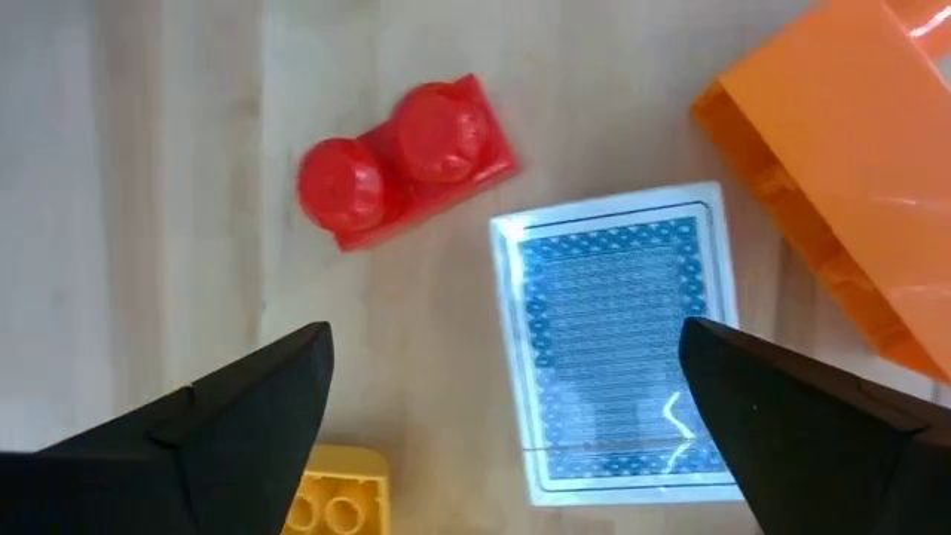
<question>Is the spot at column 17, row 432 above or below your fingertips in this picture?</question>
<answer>Below</answer>
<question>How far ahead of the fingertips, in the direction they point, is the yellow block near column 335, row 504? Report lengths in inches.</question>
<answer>1 inch</answer>
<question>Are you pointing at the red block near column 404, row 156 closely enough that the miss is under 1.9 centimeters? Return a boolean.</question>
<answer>False</answer>
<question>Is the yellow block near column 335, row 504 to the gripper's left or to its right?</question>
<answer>Left</answer>
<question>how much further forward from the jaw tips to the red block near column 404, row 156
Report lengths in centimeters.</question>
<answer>4 centimeters</answer>
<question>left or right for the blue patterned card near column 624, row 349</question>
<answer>Right</answer>
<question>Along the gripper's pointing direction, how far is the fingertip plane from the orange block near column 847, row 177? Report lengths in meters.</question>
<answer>0.02 meters</answer>
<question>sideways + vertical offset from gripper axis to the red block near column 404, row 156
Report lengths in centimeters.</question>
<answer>Left 3 centimeters and up 4 centimeters</answer>
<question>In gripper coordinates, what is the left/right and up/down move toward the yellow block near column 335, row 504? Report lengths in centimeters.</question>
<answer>Left 6 centimeters and down 7 centimeters</answer>
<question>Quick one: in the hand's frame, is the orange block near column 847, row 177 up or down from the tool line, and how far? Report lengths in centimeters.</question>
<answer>Up 4 centimeters</answer>
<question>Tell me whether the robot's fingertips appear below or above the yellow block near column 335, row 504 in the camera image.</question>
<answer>Above</answer>
